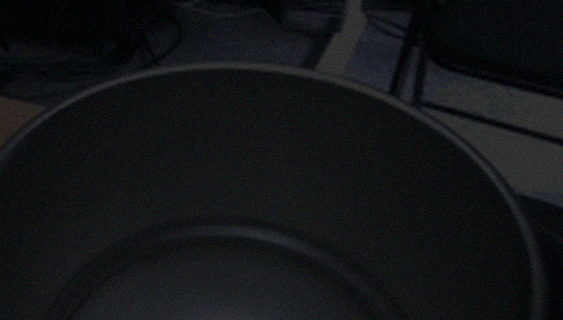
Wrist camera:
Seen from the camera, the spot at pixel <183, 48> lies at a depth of 1805 mm.
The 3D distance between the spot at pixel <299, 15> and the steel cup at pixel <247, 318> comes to 1946 mm.
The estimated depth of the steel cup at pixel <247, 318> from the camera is 131 mm.
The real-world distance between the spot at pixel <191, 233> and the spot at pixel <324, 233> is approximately 27 mm.
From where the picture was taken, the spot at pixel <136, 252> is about 118 mm away.
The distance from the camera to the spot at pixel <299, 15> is 2010 mm.
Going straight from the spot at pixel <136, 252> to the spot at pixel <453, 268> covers 59 mm.
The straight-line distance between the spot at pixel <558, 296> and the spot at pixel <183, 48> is 1791 mm.
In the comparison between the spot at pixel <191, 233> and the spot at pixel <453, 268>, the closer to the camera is the spot at pixel <453, 268>.
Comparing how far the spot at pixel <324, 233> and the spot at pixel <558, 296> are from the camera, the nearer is the spot at pixel <558, 296>.
